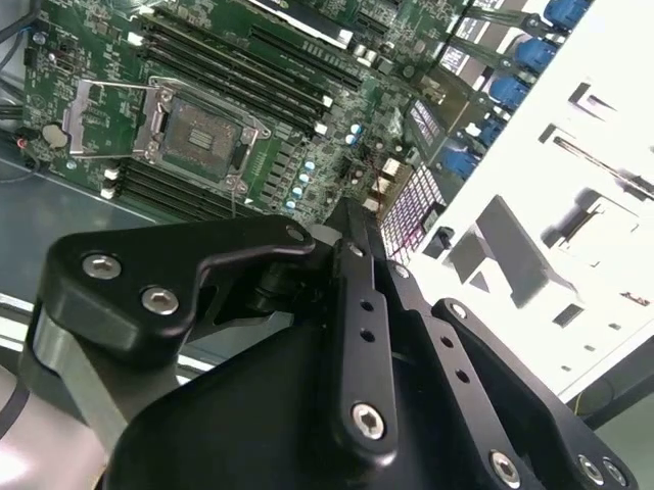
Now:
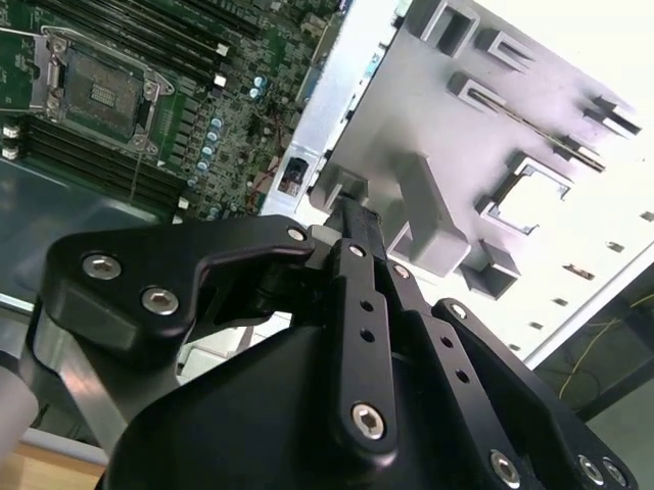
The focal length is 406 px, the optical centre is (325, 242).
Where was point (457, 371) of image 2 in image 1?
on the gripper
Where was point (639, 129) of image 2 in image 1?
out of view
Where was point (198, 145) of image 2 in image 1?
[287, 184]
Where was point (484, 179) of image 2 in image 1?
[555, 216]
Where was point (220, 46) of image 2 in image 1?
[325, 98]
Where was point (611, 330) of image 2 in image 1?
hidden
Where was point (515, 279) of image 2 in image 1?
[582, 309]
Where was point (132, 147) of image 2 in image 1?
[223, 186]
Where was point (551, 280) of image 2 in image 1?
[611, 308]
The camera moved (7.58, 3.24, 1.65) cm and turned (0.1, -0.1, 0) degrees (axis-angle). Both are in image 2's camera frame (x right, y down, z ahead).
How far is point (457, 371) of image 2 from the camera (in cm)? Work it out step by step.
Match in image 1: it moves with the camera, so can't triangulate
Estimated depth ~ 8.4 cm
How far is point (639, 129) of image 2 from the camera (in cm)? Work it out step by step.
Match in image 1: out of view, so can't triangulate
Estimated depth ~ 31.2 cm
